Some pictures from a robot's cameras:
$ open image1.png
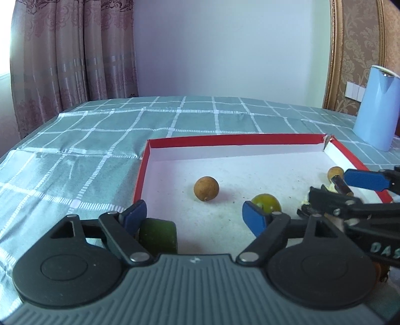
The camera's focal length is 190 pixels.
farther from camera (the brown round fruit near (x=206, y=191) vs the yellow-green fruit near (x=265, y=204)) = The brown round fruit
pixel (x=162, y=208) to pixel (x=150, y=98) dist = 47.6 cm
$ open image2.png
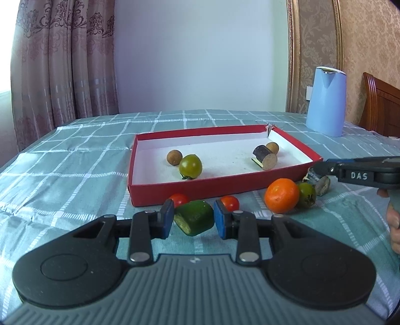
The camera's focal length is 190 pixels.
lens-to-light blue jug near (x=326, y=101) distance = 48.4 cm
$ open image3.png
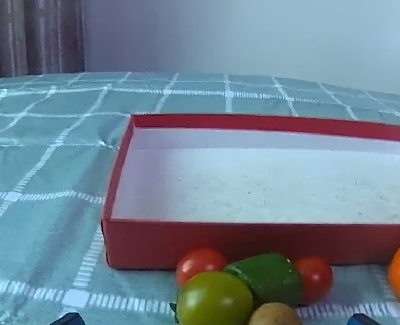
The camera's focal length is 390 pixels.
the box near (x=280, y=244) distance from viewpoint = 21.2 cm
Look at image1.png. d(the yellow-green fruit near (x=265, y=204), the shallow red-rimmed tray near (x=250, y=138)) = 14.0 cm
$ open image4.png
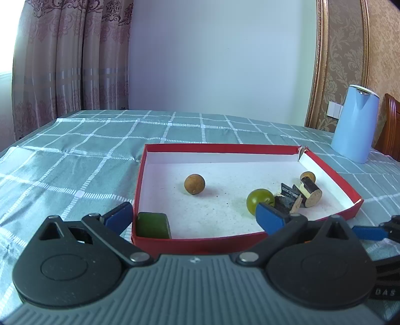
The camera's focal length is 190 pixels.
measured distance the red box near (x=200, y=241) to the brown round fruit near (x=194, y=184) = 10.0 cm
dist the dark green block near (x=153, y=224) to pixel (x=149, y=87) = 122.2 cm
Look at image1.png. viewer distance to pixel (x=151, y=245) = 11.1 cm
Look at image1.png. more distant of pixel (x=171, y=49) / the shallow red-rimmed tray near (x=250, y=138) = Pixel (x=171, y=49)
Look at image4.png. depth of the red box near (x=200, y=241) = 13.9 cm
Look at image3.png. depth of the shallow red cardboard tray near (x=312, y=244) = 21.4 cm
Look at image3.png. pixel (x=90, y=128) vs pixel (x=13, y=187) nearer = Pixel (x=13, y=187)
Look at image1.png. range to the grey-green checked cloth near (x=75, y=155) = 27.5 cm
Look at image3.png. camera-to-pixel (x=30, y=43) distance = 117.8 cm
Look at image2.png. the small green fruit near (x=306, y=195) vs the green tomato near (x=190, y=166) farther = The green tomato
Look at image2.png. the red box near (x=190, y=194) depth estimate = 22.4 cm
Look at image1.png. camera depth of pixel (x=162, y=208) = 18.9 cm
